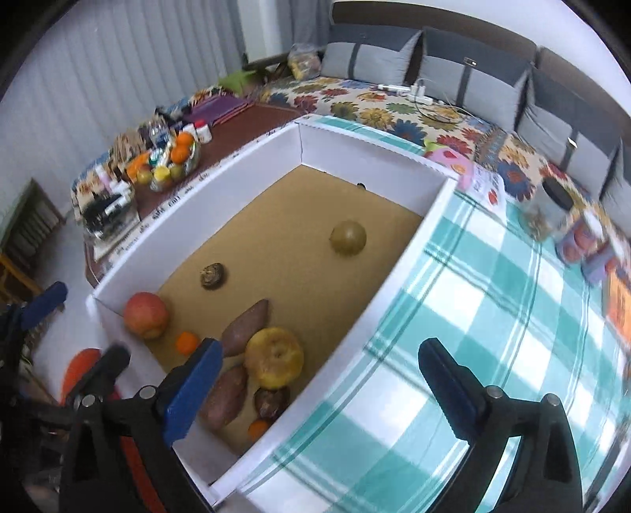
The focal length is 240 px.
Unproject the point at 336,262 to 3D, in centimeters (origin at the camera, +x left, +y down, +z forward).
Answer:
(-2.5, -1.2, 34.5)

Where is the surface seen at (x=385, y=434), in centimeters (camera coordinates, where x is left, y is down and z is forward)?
(-7.5, 18.6, 22.5)

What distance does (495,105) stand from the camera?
0.70 meters

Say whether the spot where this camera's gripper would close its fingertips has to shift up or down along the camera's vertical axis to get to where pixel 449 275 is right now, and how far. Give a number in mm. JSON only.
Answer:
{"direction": "up", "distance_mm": 30}

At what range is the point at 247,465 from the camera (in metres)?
0.14

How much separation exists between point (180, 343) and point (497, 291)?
1.512 feet

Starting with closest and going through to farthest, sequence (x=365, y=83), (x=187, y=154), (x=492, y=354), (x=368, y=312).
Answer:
(x=368, y=312) < (x=492, y=354) < (x=187, y=154) < (x=365, y=83)

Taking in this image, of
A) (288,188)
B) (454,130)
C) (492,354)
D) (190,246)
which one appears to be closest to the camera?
(492,354)

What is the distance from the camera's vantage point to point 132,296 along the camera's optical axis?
10.50 inches

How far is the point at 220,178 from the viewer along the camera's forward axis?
33.5 centimetres

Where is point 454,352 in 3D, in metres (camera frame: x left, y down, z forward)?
(-0.174, 0.104, 0.266)

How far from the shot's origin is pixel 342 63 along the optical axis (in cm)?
100.6

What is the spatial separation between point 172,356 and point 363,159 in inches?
16.88

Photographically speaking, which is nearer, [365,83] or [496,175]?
[496,175]

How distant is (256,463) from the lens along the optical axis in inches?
5.49

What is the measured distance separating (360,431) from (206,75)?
322.7 centimetres

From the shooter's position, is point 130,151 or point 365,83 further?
point 365,83

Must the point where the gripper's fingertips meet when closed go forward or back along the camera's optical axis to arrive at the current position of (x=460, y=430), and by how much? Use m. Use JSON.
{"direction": "back", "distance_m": 0.068}

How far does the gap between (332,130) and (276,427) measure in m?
0.43

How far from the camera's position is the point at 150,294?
0.28 metres

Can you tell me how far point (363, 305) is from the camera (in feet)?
1.02

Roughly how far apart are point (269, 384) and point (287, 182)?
36.0 centimetres

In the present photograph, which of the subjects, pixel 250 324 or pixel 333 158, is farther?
pixel 333 158

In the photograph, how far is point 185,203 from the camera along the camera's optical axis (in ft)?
1.00

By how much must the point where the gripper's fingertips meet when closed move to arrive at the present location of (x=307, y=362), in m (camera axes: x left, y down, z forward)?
(0.016, 0.073, 0.147)

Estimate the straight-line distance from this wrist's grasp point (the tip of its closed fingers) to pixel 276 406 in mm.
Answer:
158

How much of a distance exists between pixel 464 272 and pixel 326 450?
0.31 meters
